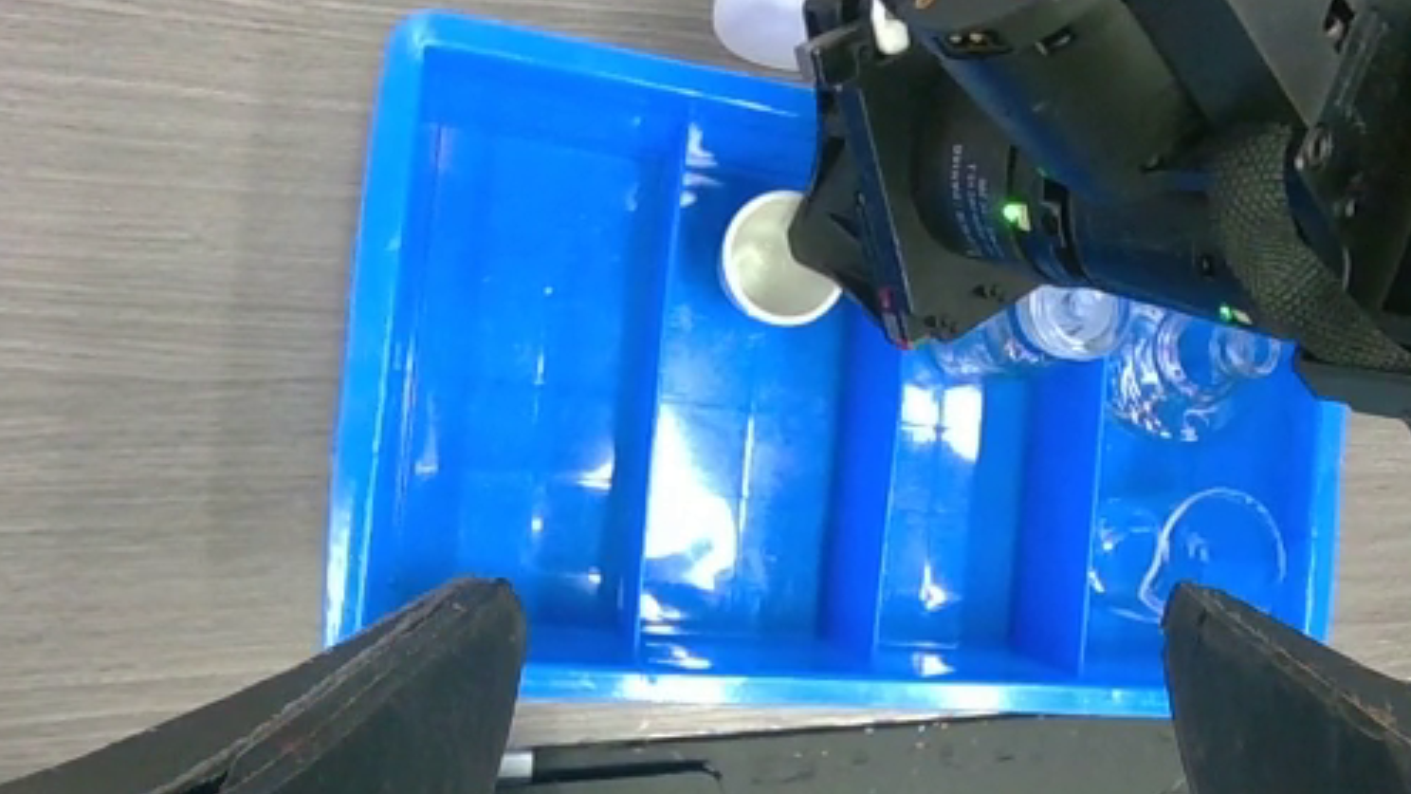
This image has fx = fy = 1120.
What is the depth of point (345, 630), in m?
0.315
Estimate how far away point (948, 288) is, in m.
0.316
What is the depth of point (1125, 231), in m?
0.241
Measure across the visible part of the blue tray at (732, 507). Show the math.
Actual size ≈ 34.7 cm
Edges: (348, 335), (1336, 482)
Apparent size = √((1336 - 348)² + (482 - 335)²) = 999 px
